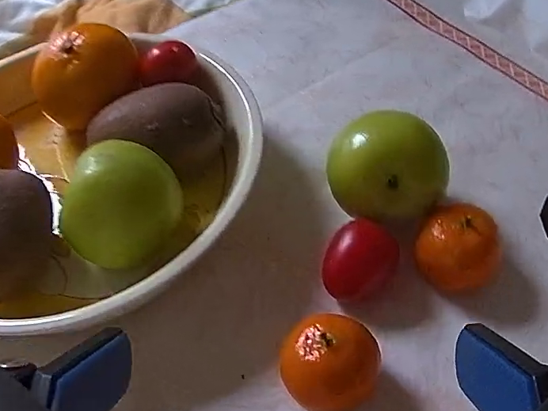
<question>When adding a border on one side to centre the green apple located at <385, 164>, which side is left without a border, left or right?</question>
<answer>left</answer>
<question>A person stands in front of the camera, facing it. Which of their hands, right or left, is nearer to the white bowl located at <2, 85>?</question>
<answer>right</answer>
<question>For someone facing the lens head-on, which arm, right or left, would have to reach across their body to touch the green apple?</question>
<answer>right</answer>
